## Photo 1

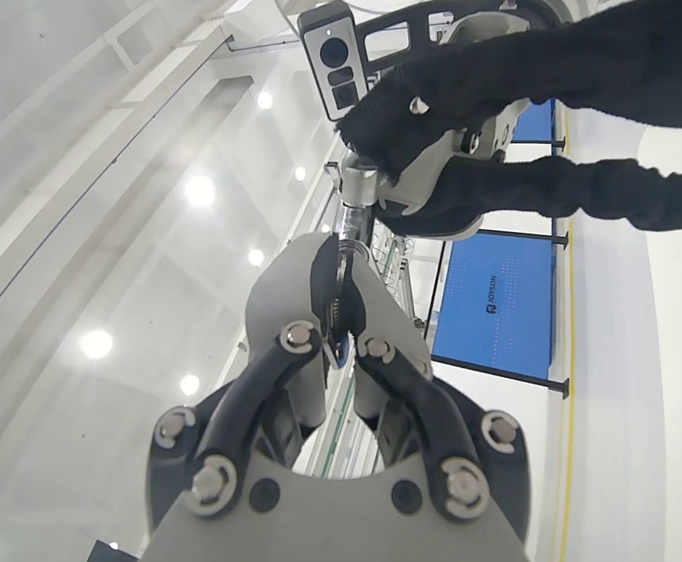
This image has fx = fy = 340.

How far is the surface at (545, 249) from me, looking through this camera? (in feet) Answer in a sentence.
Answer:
The depth of the surface at (545, 249) is 10.5 ft.
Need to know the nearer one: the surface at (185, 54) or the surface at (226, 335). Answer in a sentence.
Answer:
Looking at the surface at (185, 54) and the surface at (226, 335), the camera sits closer to the surface at (185, 54).
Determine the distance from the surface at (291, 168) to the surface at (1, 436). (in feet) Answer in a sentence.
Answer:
From the surface at (291, 168) to the surface at (1, 436) it is 13.7 ft.
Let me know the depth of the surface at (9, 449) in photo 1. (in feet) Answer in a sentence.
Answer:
Measured from the camera, the surface at (9, 449) in photo 1 is 8.0 ft away.
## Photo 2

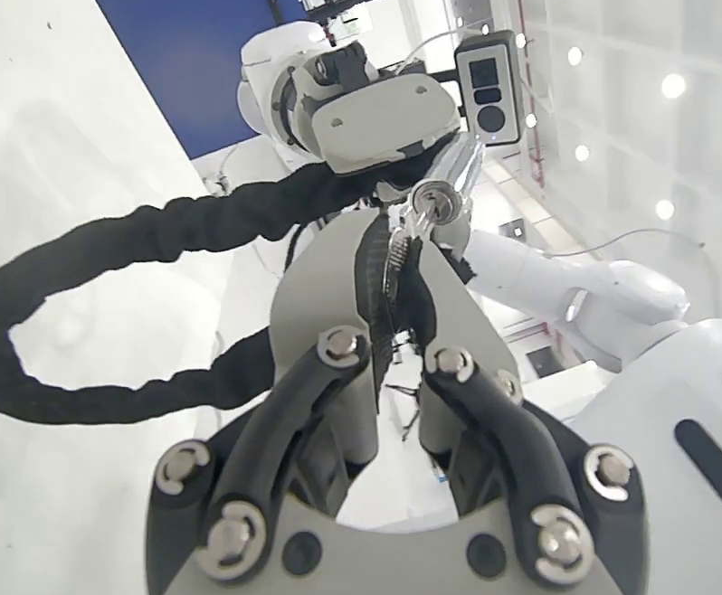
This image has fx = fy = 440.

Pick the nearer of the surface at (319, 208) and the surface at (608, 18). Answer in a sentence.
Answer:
Measured from the camera, the closer of the surface at (319, 208) and the surface at (608, 18) is the surface at (319, 208).
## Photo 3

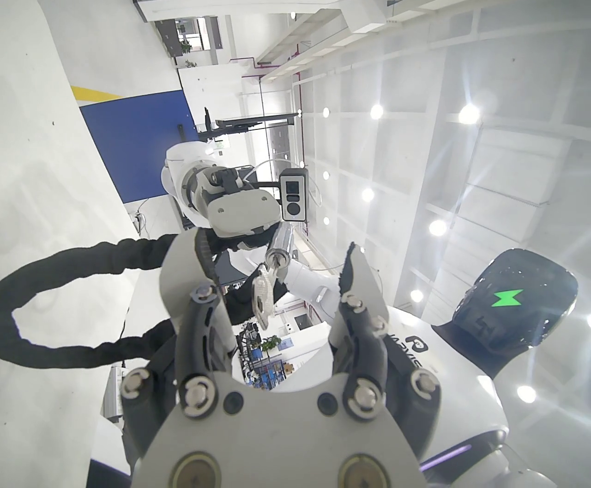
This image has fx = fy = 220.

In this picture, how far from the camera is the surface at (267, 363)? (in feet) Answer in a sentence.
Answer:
The scene depth at the surface at (267, 363) is 17.5 ft.
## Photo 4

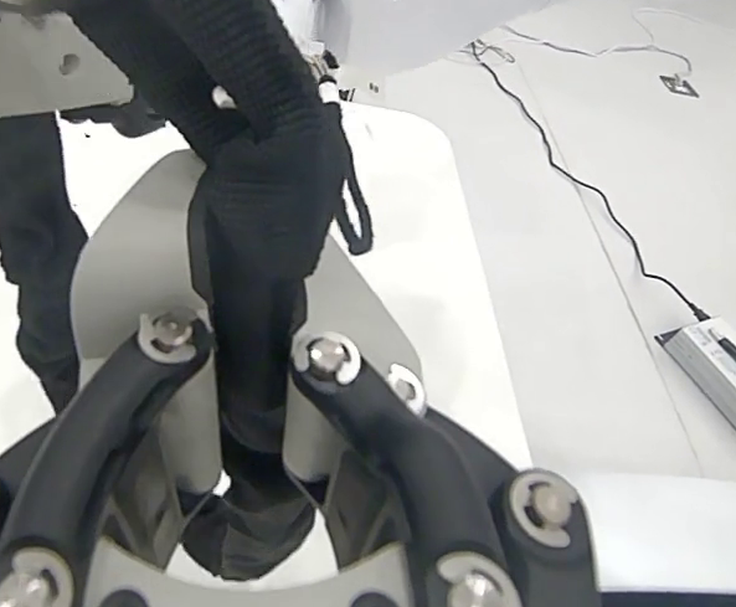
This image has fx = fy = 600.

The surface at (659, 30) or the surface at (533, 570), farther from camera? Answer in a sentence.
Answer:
Of the pair the surface at (659, 30) and the surface at (533, 570), the one farther out is the surface at (659, 30).
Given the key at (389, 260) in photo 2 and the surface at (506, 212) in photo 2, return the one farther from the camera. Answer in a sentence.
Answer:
When the key at (389, 260) in photo 2 and the surface at (506, 212) in photo 2 are compared by camera distance, the farther is the surface at (506, 212) in photo 2.
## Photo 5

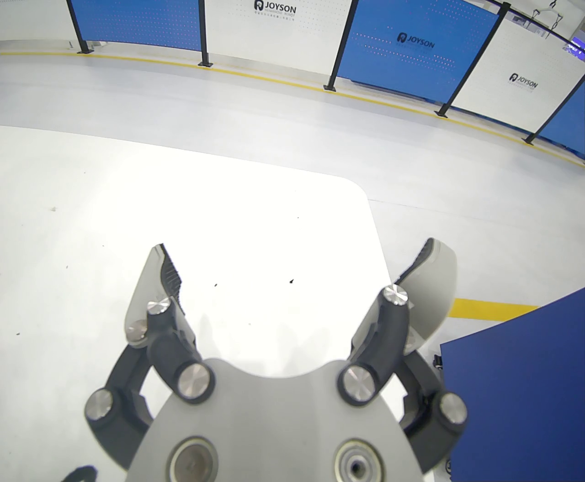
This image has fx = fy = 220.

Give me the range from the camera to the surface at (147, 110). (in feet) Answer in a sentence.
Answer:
The range from the camera to the surface at (147, 110) is 5.3 ft.
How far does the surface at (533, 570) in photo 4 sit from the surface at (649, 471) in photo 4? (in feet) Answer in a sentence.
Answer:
In the real scene, the surface at (649, 471) in photo 4 and the surface at (533, 570) in photo 4 are separated by 4.2 ft, point to point.
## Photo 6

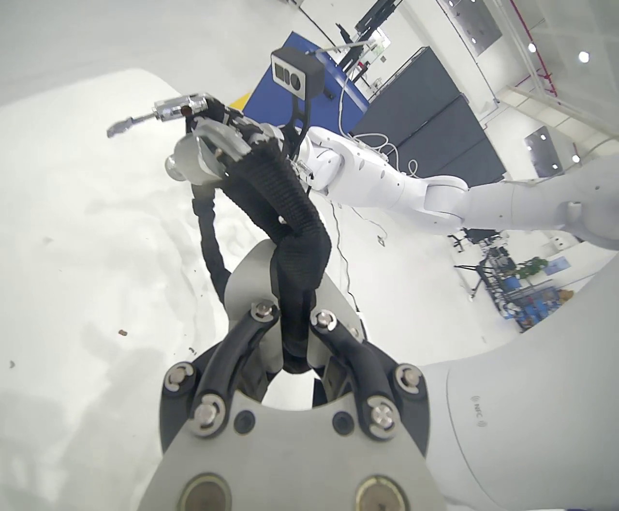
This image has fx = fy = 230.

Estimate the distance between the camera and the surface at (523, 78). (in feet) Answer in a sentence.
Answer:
In this image, the depth of the surface at (523, 78) is roughly 15.2 ft.
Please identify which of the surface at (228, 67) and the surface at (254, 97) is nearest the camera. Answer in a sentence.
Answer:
When the surface at (228, 67) and the surface at (254, 97) are compared by distance to the camera, the closer is the surface at (254, 97).
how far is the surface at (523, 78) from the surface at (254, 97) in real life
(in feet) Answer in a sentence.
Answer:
The direct distance between the surface at (254, 97) and the surface at (523, 78) works out to 24.0 ft.
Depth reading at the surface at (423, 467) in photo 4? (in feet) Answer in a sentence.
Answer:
Relative to the camera, the surface at (423, 467) in photo 4 sits at a depth of 0.3 ft.
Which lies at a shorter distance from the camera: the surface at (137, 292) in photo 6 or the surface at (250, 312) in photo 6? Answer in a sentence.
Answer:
Between the surface at (137, 292) in photo 6 and the surface at (250, 312) in photo 6, the lens is nearest to the surface at (250, 312) in photo 6.
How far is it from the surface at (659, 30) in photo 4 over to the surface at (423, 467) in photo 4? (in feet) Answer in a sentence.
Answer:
The surface at (423, 467) in photo 4 lies at a distance from the surface at (659, 30) in photo 4 of about 10.9 ft.
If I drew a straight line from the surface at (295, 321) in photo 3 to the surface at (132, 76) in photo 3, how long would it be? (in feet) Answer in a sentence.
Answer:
The segment joining the surface at (295, 321) in photo 3 and the surface at (132, 76) in photo 3 has a length of 20.0 ft.
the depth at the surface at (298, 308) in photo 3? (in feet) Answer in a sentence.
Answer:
The depth of the surface at (298, 308) in photo 3 is 21.2 ft.
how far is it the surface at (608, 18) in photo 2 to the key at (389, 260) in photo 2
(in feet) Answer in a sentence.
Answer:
The distance of the surface at (608, 18) in photo 2 from the key at (389, 260) in photo 2 is about 19.3 ft.
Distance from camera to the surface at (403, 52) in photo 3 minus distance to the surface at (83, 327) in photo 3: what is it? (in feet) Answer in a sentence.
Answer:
Measured from the camera, the surface at (403, 52) in photo 3 sits behind the surface at (83, 327) in photo 3 by 9.7 ft.
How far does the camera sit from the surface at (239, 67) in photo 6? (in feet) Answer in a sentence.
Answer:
Looking through the camera, the surface at (239, 67) in photo 6 is about 7.9 ft away.
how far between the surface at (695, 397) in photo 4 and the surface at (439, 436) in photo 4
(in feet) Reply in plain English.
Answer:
Straight-line distance, the surface at (695, 397) in photo 4 to the surface at (439, 436) in photo 4: 4.8 ft.
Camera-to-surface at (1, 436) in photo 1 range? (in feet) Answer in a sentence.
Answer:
The range from the camera to the surface at (1, 436) in photo 1 is 7.9 ft.
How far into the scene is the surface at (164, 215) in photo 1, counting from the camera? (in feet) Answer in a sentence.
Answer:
The surface at (164, 215) in photo 1 sits 10.9 ft from the camera.
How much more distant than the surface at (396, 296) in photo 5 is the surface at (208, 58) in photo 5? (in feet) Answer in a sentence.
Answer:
The extra depth of the surface at (208, 58) in photo 5 over the surface at (396, 296) in photo 5 is 7.2 ft.
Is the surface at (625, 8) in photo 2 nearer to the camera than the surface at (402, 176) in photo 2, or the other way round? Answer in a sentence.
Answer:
Measured from the camera, the closer of the surface at (402, 176) in photo 2 and the surface at (625, 8) in photo 2 is the surface at (402, 176) in photo 2.
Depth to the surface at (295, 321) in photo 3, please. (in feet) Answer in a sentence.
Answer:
The scene depth at the surface at (295, 321) in photo 3 is 20.6 ft.
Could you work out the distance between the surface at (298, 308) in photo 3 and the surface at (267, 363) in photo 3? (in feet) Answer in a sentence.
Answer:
The distance of the surface at (298, 308) in photo 3 from the surface at (267, 363) in photo 3 is about 5.7 ft.
